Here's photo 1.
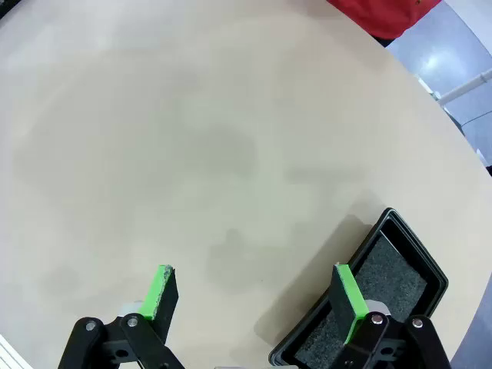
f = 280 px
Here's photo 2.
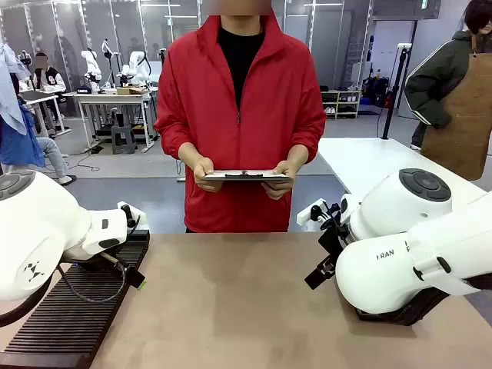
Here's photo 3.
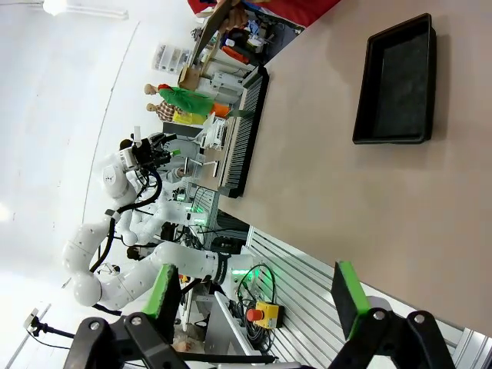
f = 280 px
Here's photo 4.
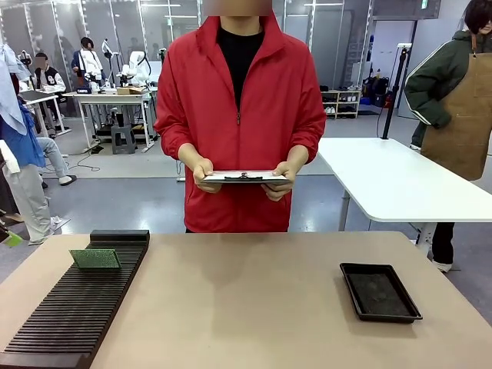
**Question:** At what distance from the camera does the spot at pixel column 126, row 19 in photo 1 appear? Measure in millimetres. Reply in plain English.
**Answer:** From where the picture was taken, the spot at pixel column 126, row 19 in photo 1 is about 267 millimeters away.

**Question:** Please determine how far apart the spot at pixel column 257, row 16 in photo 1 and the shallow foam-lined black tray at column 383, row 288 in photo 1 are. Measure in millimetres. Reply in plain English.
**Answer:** The distance separating the spot at pixel column 257, row 16 in photo 1 and the shallow foam-lined black tray at column 383, row 288 in photo 1 is roughly 349 millimeters.

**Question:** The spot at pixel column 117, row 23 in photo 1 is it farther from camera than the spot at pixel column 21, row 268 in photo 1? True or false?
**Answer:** True.

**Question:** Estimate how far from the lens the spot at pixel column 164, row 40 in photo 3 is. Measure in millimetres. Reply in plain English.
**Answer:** The distance between the lens and the spot at pixel column 164, row 40 in photo 3 is 4746 millimeters.

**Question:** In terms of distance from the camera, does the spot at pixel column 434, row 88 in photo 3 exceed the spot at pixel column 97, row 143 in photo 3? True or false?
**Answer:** False.

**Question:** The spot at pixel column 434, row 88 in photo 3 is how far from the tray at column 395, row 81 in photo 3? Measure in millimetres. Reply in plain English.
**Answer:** Between the tray at column 395, row 81 in photo 3 and the spot at pixel column 434, row 88 in photo 3, the distance is 74 millimeters.

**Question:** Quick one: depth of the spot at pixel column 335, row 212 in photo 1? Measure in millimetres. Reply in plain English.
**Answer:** Measured from the camera, the spot at pixel column 335, row 212 in photo 1 is 272 millimeters away.

